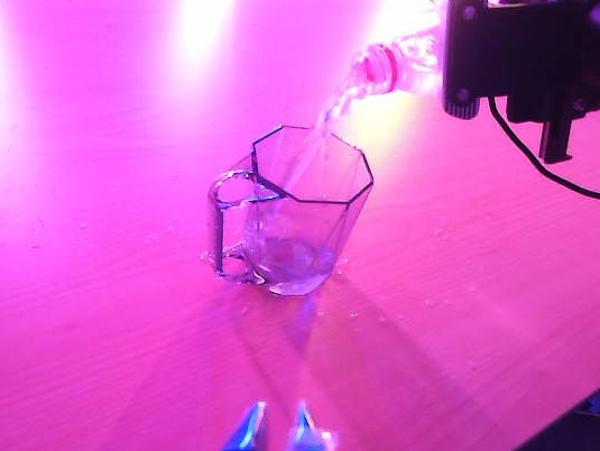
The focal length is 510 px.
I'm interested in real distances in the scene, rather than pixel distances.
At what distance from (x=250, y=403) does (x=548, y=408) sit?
211 millimetres

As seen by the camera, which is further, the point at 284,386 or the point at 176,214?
the point at 176,214

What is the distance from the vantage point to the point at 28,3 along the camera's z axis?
2.047 feet

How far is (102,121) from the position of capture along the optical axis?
490mm

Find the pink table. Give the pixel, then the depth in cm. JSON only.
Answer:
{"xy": [99, 288], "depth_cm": 35.8}

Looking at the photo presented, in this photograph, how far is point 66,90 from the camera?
51.5 centimetres

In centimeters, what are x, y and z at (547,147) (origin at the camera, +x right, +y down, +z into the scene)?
(17.0, -5.4, 34.1)

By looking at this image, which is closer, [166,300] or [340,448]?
[340,448]

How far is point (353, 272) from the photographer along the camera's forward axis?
1.356 feet

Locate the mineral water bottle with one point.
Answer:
(403, 61)

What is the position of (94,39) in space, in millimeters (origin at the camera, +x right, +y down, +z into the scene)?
(-232, -211, 594)

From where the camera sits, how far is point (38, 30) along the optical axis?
0.584 metres

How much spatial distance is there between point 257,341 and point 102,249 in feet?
0.439

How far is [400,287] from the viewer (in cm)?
41.1

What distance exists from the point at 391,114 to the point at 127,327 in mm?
404

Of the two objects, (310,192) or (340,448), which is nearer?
(340,448)

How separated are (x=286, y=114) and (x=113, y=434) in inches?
14.63

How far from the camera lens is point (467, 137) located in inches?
23.87

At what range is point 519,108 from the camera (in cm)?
32.7

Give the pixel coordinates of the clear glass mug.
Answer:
(296, 221)
